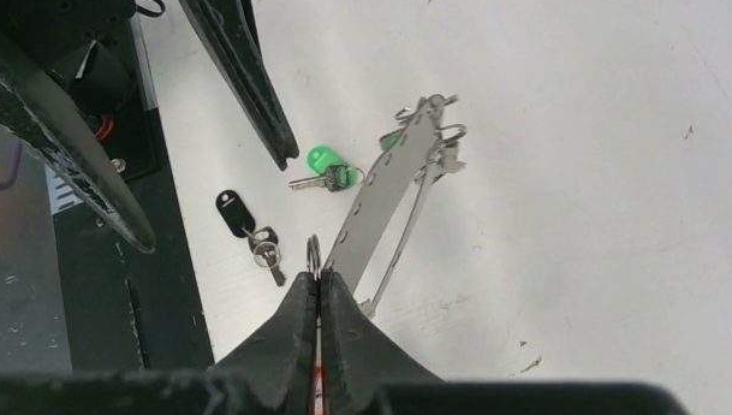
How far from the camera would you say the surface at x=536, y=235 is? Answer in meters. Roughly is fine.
Looks like 0.40 meters.
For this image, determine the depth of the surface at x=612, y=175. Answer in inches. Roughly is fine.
Approximately 16 inches.
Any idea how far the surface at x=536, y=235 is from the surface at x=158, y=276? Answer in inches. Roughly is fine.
Around 12 inches.
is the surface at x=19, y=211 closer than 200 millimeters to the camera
nope
